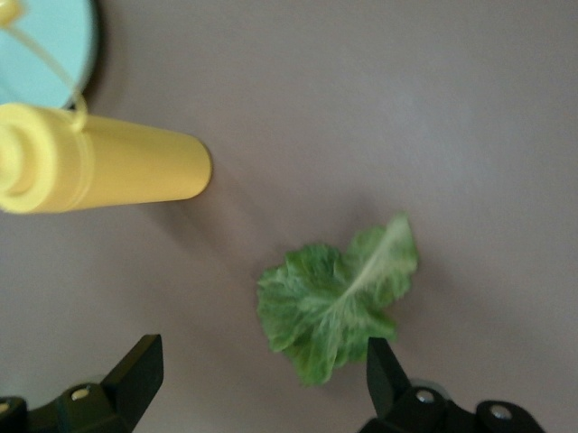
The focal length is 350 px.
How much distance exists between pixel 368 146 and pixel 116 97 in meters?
0.267

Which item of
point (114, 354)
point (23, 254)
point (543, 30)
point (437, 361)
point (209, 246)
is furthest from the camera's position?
point (23, 254)

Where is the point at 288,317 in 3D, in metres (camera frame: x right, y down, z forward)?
(-0.002, 0.090, 0.316)

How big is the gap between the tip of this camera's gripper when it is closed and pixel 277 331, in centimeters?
16.3

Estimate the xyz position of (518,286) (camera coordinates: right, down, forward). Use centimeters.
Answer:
(17.5, 5.3, 26.7)

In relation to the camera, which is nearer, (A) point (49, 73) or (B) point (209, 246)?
(B) point (209, 246)

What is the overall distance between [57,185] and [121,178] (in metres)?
0.044

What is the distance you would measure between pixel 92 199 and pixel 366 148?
0.207 meters

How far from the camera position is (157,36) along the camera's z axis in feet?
1.125

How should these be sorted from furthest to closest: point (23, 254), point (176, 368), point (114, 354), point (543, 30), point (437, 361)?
point (23, 254)
point (114, 354)
point (176, 368)
point (437, 361)
point (543, 30)

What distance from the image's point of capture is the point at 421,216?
284 millimetres

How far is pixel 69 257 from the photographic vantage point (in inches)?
16.03

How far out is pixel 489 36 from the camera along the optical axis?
0.844ft

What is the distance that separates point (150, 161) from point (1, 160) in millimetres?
90

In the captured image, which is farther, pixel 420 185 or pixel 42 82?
pixel 42 82

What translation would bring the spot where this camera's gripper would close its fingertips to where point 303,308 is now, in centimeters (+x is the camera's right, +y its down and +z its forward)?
(2.2, 1.9, 13.9)

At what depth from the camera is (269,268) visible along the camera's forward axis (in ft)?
1.077

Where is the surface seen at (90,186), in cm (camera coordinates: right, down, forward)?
(-12.1, -1.9, 20.9)

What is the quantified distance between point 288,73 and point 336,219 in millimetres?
135

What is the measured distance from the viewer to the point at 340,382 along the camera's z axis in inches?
12.64

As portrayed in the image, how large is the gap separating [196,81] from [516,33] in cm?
26.8

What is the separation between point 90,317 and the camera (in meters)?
0.406

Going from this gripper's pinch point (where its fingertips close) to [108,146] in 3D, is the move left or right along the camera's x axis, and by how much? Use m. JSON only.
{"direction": "left", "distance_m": 0.103}

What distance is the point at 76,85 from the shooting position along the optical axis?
0.363m

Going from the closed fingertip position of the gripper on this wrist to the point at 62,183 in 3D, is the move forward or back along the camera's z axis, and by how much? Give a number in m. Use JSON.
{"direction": "forward", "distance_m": 0.029}

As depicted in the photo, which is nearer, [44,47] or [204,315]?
[204,315]

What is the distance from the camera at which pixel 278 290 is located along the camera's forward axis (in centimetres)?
31.8
